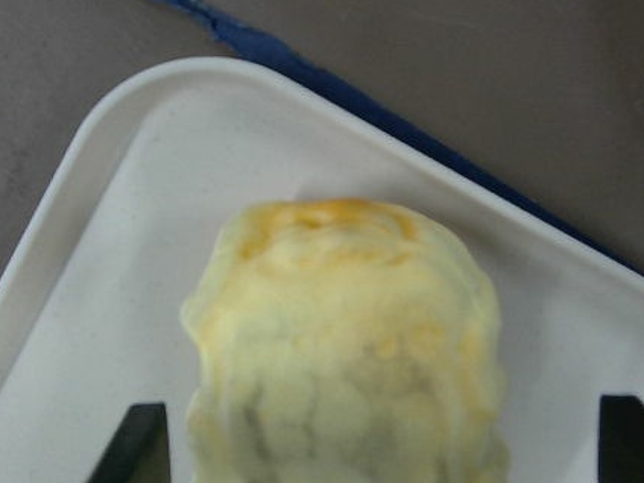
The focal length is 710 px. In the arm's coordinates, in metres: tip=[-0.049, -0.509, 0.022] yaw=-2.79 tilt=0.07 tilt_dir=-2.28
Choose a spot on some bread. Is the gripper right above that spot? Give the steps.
Bread: pixel (342, 318)
Where the gripper would land: (378, 413)
Gap right in the picture ≈ -0.009 m
Gap up in the picture ≈ 0.028 m
Picture right, in the arm's axes = (cos(yaw), sin(yaw)) = (cos(-2.79), sin(-2.79)) = (-0.939, -0.344)
Picture up, in the arm's axes = (-sin(yaw), cos(yaw)) = (0.344, -0.939)
Move = gap right * picture right + gap up * picture up = -0.009 * (-0.939, -0.344) + 0.028 * (0.344, -0.939) = (0.018, -0.023) m
Goal = tip + move = (-0.049, -0.509) + (0.018, -0.023) = (-0.031, -0.532) m
Length of the move = sqrt(0.018^2 + (-0.023)^2) = 0.029 m
Lined up (within 0.02 m)? 0.029 >= 0.02, so no
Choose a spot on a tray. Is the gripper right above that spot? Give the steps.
Tray: pixel (199, 137)
Where the gripper would land: (378, 413)
Gap right in the picture ≈ -0.041 m
Gap up in the picture ≈ 0.063 m
Picture right, in the arm's axes = (cos(yaw), sin(yaw)) = (cos(-2.79), sin(-2.79)) = (-0.939, -0.344)
Picture up, in the arm's axes = (-sin(yaw), cos(yaw)) = (0.344, -0.939)
Move = gap right * picture right + gap up * picture up = -0.041 * (-0.939, -0.344) + 0.063 * (0.344, -0.939) = (0.060, -0.045) m
Goal = tip + move = (-0.049, -0.509) + (0.060, -0.045) = (0.011, -0.554) m
Length of the move = sqrt(0.060^2 + (-0.045)^2) = 0.075 m
Lined up (within 0.02 m)? 0.075 >= 0.02, so no
